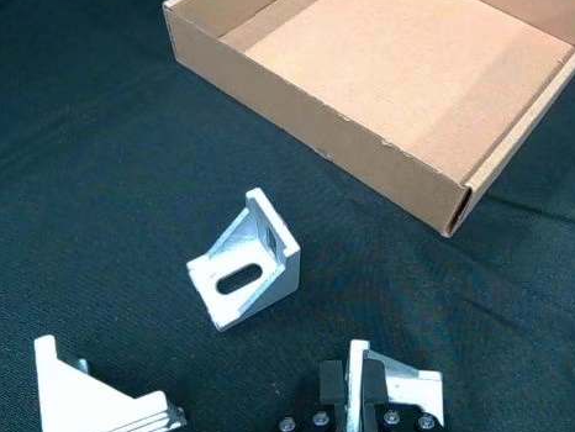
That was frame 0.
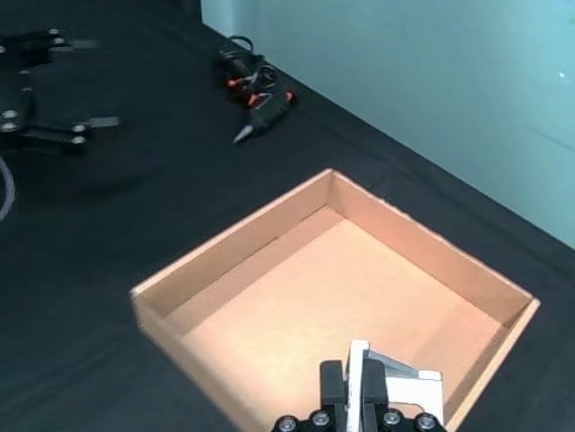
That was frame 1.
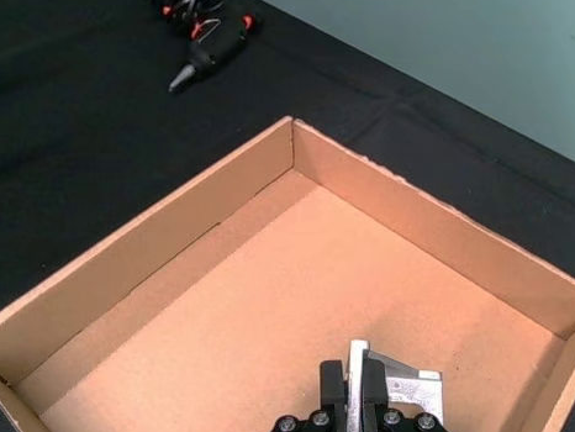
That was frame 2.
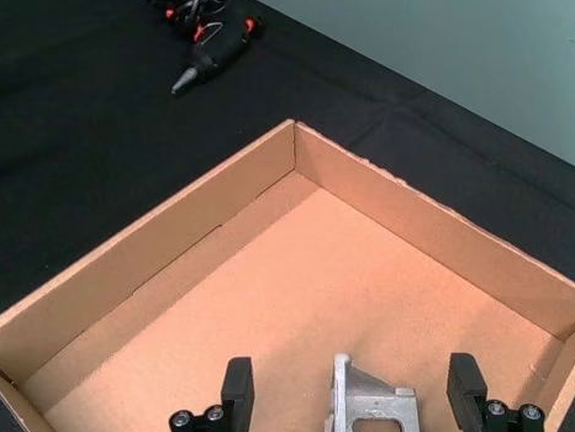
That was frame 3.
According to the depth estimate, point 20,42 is 43.4 centimetres from the camera.
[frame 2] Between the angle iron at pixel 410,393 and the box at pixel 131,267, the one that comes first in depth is the angle iron.
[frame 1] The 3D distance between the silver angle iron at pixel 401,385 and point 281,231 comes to 26.9 centimetres.
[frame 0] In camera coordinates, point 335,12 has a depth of 33.5 centimetres.
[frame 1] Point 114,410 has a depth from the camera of 30.1 centimetres.
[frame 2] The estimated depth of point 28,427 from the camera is 19.8 centimetres.
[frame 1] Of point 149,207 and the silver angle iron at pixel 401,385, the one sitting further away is point 149,207.
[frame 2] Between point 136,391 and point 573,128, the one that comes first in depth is point 136,391.
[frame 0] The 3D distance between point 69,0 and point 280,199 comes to 22.1 centimetres.
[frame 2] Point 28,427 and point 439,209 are 20.9 centimetres apart.
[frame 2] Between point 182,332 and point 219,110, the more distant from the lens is point 219,110.
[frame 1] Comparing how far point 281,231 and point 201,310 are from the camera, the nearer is point 201,310.
